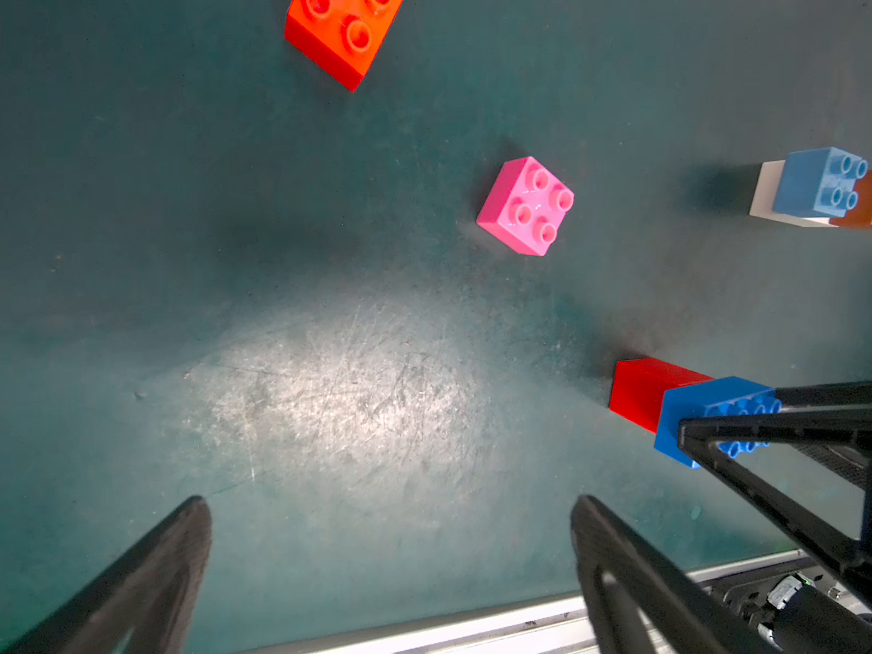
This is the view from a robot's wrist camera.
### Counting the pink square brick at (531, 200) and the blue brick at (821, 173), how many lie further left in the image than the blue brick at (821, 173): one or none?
one

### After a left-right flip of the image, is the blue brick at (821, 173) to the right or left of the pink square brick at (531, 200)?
left

